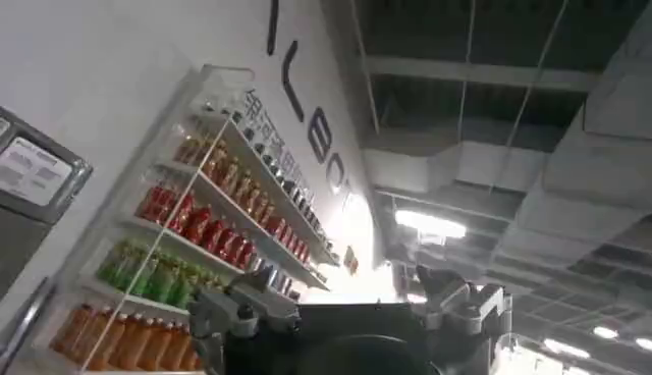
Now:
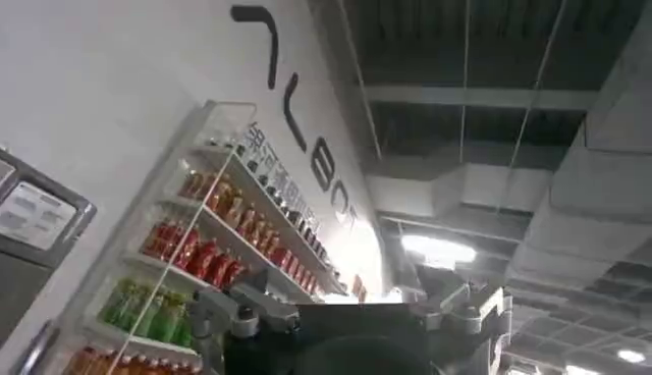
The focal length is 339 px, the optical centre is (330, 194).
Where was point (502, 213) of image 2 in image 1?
[495, 192]
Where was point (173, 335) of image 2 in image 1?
[168, 296]
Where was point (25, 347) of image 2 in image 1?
[25, 300]
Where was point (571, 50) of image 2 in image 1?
[578, 28]
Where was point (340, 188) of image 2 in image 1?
[336, 160]
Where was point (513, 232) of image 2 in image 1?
[505, 212]
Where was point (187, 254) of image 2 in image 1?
[183, 218]
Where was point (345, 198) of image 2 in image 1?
[341, 170]
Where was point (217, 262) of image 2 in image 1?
[212, 228]
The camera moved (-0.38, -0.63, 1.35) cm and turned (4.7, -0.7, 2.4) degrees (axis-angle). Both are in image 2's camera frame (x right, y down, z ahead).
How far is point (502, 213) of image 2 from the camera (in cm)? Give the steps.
Match in image 1: (495, 192)
Lens distortion: small
Without the rotation = (495, 192) rotated by (-4.7, 0.7, -2.4) degrees = (501, 213)
Shift in x = 501 - 502 = -1 px, too small to triangulate
Estimated depth ~ 549.9 cm
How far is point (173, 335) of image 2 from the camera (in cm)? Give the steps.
Match in image 1: (168, 296)
Lens distortion: small
Without the rotation = (168, 296) rotated by (-4.7, 0.7, -2.4) degrees = (173, 333)
Shift in y = 333 - 335 = -2 px, too small to triangulate
Estimated depth ~ 175.9 cm
